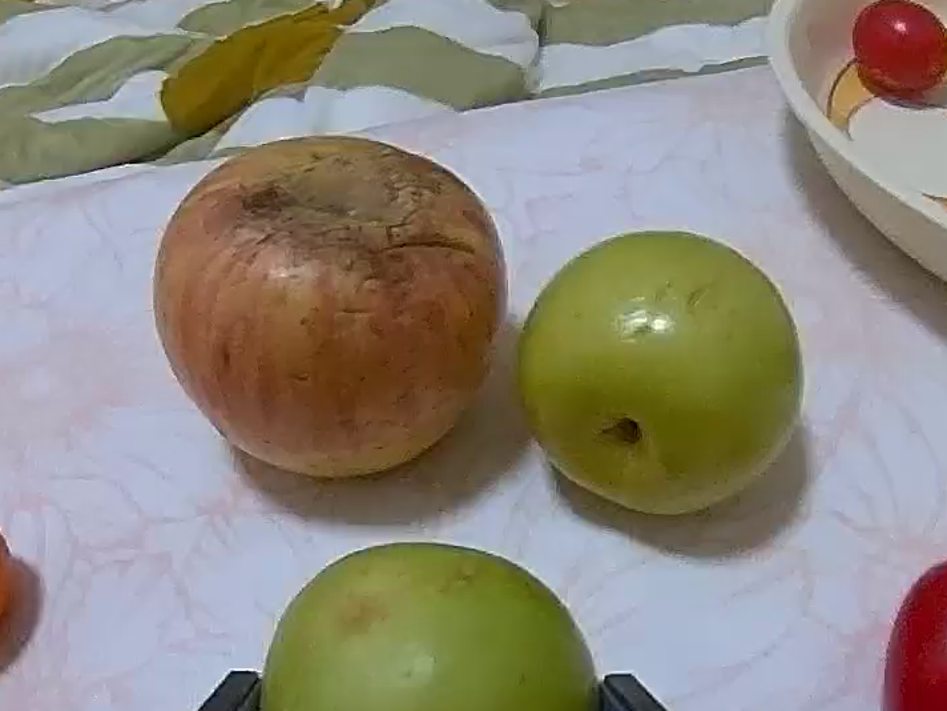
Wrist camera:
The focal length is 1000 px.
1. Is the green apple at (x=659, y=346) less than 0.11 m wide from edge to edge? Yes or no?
Yes.
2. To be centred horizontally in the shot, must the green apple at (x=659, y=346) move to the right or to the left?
Left.
